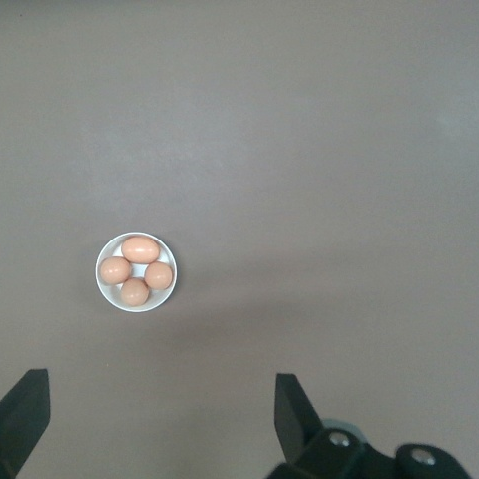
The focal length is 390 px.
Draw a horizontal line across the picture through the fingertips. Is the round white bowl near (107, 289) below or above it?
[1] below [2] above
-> 2
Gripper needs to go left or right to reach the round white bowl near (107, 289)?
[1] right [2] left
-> 2
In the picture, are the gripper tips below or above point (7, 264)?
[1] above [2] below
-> 2
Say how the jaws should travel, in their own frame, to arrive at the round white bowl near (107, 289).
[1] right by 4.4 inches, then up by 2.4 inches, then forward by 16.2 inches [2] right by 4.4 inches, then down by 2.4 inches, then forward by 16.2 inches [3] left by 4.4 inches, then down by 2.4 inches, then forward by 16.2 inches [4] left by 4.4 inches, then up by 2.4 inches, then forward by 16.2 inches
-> 3
